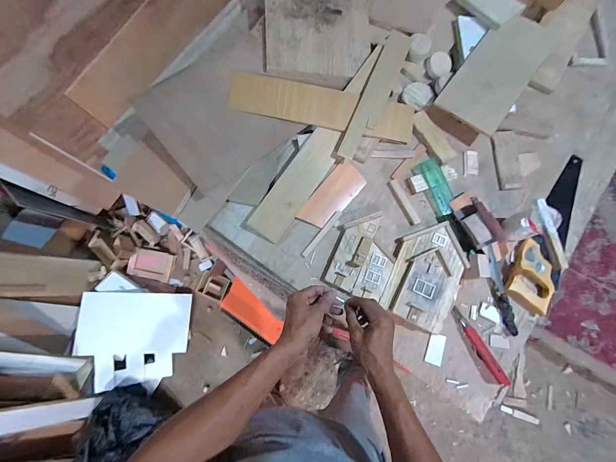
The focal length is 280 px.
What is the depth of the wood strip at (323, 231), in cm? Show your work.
Edge pixels: (340, 211), (303, 257)
True span ≈ 14.1 cm
Span in the image = √((340 - 303)² + (257 - 211)²) = 59 px
Distance from the camera = focal length × true span / span in the image = 280 × 14.1 / 59 = 66.9 cm
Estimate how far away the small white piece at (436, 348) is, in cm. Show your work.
Edge pixels: (439, 334), (432, 364)
True span ≈ 6.9 cm
Span in the image = √((439 - 432)² + (364 - 334)²) = 31 px
Distance from the camera = focal length × true span / span in the image = 280 × 6.9 / 31 = 62.3 cm
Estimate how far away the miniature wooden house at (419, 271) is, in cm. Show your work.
Edge pixels: (444, 221), (410, 327)
True span ≈ 24.8 cm
Span in the image = √((444 - 410)² + (327 - 221)²) = 111 px
Distance from the camera = focal length × true span / span in the image = 280 × 24.8 / 111 = 62.6 cm
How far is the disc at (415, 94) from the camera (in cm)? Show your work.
Edge pixels: (403, 89), (430, 103)
True span ≈ 7.9 cm
Span in the image = √((430 - 403)² + (103 - 89)²) = 30 px
Distance from the camera = focal length × true span / span in the image = 280 × 7.9 / 30 = 73.7 cm
